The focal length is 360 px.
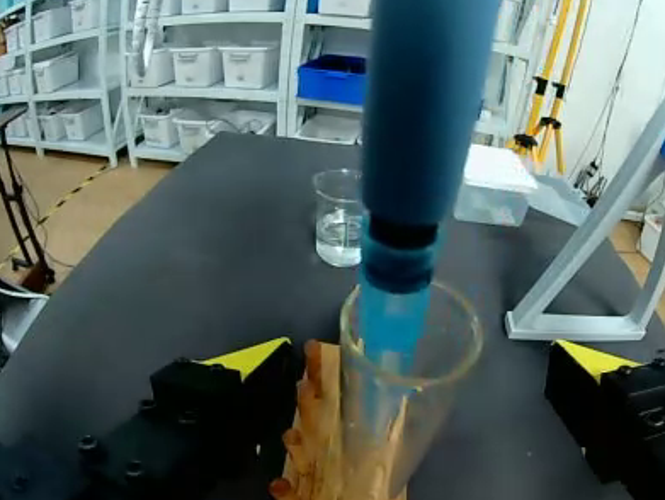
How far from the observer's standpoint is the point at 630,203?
0.19m

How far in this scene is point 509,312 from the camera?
0.30 metres

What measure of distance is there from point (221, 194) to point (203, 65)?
163.5cm

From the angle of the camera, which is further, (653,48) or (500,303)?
(653,48)

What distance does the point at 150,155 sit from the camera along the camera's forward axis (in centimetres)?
213.1

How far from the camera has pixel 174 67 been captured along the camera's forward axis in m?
1.75

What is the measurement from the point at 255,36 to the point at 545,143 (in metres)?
1.86

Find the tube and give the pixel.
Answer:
[380, 456]

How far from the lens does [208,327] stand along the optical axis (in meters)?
0.30

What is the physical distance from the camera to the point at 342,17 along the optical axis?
1.40 meters

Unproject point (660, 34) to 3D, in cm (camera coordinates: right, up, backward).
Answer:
(210.7, 146.0, -129.9)

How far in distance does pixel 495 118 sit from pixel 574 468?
1838mm

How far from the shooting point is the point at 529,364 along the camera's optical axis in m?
0.27

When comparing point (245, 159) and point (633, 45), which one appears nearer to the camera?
point (245, 159)

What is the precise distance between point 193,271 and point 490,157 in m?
0.42

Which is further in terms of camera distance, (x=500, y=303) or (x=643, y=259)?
(x=643, y=259)

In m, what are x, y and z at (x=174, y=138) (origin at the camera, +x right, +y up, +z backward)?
(-1.069, 0.677, -2.109)

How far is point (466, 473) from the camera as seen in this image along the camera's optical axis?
0.20 metres
